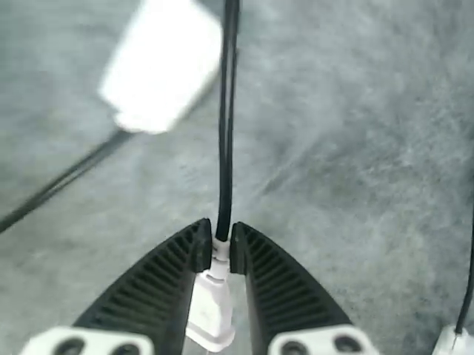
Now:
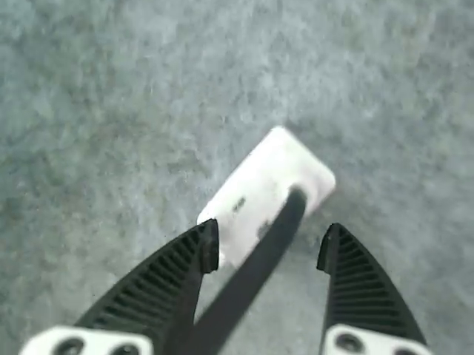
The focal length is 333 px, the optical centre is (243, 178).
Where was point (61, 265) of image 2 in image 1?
out of view
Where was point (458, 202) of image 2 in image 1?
[368, 90]
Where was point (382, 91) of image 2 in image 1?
out of view
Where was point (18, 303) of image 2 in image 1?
out of view
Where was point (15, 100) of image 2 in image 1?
out of view
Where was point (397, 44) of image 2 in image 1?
out of view
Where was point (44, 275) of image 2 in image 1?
out of view
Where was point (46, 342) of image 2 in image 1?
on the gripper
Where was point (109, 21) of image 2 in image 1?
out of view
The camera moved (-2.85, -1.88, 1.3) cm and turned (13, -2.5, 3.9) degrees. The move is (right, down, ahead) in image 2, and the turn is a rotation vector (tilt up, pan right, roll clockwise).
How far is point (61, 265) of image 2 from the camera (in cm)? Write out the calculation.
In image 1: out of view, so can't triangulate
Depth ≈ 14.5 cm
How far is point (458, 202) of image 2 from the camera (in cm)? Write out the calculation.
In image 1: (368, 90)
Lens distortion: small
With the camera's turn undone = (368, 90) rotated by (-13, 2.5, -3.9) degrees = (376, 158)
Parallax in x = 376 − 458 = -82 px
Pixels from centre = 376 − 243 = 133 px
Depth = (focal length × move right − pixels from centre × move ahead) ÷ parallax = (333 × (-2.85) − 133 × 1.3) ÷ (-82) = (-949.05 − 172.9) ÷ (-82) = -1121.95 ÷ (-82) = 13.7 cm
